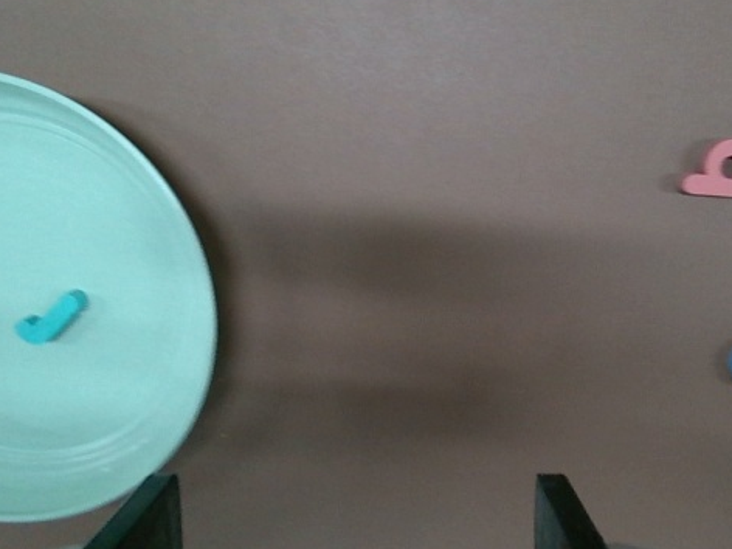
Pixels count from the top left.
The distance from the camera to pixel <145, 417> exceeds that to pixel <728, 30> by 0.039 metres.
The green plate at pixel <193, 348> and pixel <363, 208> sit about 0.095 metres from each other.
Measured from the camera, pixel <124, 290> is 0.275 metres away.
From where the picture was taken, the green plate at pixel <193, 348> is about 0.264 metres away.
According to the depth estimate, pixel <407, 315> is 0.277 metres from the camera.
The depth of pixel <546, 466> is 0.291 metres.
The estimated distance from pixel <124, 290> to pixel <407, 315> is 0.127 metres.
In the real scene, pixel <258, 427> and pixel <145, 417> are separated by 0.051 metres, point to point.
